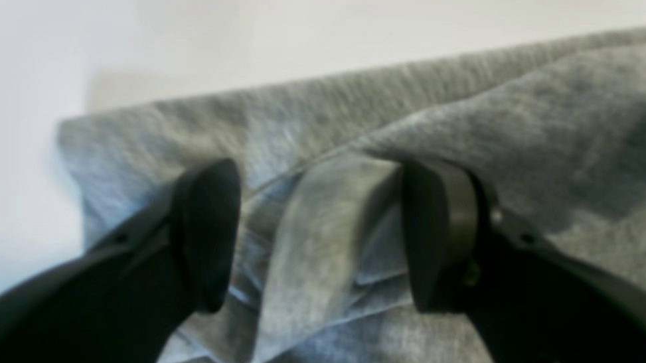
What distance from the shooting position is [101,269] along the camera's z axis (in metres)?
0.065

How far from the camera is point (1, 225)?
5.93 inches

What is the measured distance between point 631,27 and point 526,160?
0.063 m

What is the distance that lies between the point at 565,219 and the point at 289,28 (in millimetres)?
116

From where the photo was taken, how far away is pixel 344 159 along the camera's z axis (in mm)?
111

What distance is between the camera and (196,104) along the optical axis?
0.116 m

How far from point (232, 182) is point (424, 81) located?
0.223 ft

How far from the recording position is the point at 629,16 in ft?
0.401

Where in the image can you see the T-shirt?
[629, 129]

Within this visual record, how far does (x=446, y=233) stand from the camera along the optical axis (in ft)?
0.256

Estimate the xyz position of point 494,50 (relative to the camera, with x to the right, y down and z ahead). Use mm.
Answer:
(59, -45, 126)

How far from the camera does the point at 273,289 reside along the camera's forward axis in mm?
106

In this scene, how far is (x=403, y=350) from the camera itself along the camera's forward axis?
0.107 m

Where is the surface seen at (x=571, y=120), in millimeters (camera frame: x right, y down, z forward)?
(73, -18, 105)

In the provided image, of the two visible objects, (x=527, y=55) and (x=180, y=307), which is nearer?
(x=180, y=307)

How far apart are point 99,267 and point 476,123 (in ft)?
0.335
